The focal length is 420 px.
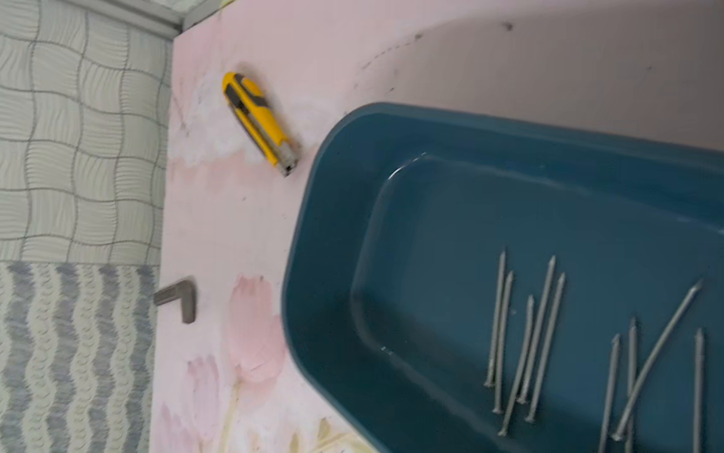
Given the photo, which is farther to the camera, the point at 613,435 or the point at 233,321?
the point at 233,321

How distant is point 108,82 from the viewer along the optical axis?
56.1 centimetres

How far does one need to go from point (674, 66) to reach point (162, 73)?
2.004 ft

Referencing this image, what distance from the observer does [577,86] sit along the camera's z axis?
0.803ft

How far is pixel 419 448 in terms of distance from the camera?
229mm

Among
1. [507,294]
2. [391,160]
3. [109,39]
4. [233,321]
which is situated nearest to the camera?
[507,294]

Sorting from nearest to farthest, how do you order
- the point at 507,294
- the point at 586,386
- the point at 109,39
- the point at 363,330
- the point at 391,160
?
1. the point at 586,386
2. the point at 507,294
3. the point at 391,160
4. the point at 363,330
5. the point at 109,39

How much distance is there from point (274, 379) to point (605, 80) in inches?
12.68

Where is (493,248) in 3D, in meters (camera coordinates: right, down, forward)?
(0.073, 0.013, 0.262)

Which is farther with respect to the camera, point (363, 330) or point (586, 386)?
point (363, 330)

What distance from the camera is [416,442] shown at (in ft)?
0.76

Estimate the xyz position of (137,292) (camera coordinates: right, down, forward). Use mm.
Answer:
(-347, 94, 600)

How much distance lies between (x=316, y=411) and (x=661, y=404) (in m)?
0.23

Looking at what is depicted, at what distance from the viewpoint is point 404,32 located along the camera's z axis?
1.047 ft

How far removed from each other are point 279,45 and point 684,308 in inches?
14.15

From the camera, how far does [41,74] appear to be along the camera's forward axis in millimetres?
499

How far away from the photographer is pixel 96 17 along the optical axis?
54.6cm

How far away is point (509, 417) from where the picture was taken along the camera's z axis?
0.799ft

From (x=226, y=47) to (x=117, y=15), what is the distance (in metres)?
0.20

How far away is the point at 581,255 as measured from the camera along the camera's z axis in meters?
0.23

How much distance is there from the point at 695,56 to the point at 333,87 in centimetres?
22.4

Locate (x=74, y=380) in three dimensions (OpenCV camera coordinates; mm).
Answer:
(-414, 205, 534)

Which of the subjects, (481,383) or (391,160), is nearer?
(481,383)
